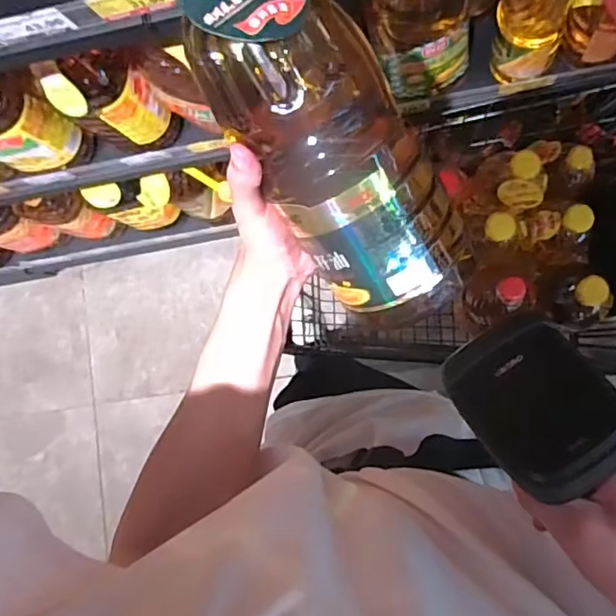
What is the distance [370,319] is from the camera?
1.344 feet

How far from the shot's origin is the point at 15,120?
3.010ft

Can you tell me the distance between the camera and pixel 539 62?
2.772 feet

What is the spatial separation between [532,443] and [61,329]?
1.585 meters

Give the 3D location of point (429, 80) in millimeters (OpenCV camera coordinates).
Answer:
(202, -373, 878)

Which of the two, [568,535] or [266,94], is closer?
[568,535]

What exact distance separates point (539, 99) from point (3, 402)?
1582 millimetres

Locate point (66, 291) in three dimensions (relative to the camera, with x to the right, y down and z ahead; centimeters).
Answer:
(-66.7, -4.7, 164.1)

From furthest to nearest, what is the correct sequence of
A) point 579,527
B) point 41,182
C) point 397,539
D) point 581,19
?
point 41,182, point 581,19, point 397,539, point 579,527

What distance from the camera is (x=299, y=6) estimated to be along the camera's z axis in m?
0.295

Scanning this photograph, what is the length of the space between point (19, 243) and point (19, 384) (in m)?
0.450

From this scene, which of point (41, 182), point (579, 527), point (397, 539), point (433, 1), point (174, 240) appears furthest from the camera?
point (174, 240)

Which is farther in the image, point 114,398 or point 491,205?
point 114,398

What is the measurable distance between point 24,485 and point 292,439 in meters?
1.312

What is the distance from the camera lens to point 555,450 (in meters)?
0.246

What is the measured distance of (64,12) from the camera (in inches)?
25.55

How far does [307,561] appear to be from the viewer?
25.9 centimetres

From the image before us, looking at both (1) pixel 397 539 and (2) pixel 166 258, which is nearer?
(1) pixel 397 539

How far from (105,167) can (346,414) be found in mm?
782

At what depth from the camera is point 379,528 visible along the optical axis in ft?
1.043

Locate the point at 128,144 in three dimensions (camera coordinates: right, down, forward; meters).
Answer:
(-0.322, -0.300, 1.051)

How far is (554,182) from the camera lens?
90.8 centimetres

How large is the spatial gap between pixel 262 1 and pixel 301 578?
28.3cm
